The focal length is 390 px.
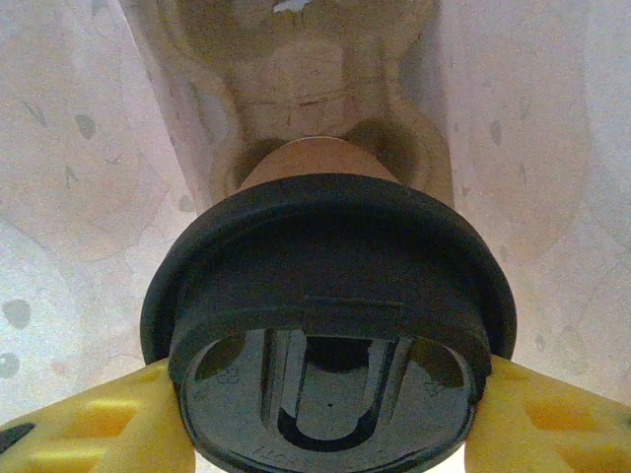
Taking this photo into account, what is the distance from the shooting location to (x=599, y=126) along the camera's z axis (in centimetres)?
19.5

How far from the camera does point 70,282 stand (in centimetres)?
23.6

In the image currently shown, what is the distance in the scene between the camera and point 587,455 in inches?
2.15

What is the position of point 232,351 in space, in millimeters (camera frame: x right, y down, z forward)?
(-17, 22, 74)

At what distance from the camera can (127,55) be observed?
0.178 m

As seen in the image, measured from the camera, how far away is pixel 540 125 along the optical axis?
195 mm

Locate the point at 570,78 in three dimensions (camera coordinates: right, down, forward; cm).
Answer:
(12.0, -7.6, 18.3)

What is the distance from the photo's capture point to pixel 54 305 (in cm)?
24.2

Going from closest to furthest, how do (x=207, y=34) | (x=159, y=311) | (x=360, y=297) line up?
(x=360, y=297), (x=159, y=311), (x=207, y=34)

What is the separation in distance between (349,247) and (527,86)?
16.2cm

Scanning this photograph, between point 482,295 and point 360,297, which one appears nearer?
point 360,297

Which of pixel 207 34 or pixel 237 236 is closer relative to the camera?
pixel 237 236

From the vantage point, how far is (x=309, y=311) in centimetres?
6.6

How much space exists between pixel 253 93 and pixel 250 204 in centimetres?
10.9

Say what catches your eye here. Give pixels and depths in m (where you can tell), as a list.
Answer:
- cup [314,163]
- pulp carrier [296,59]: 0.163 m
- bag [69,148]: 0.201 m

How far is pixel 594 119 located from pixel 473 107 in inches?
2.46

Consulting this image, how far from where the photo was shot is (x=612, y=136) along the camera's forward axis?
0.648ft

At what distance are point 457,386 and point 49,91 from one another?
21.9 cm
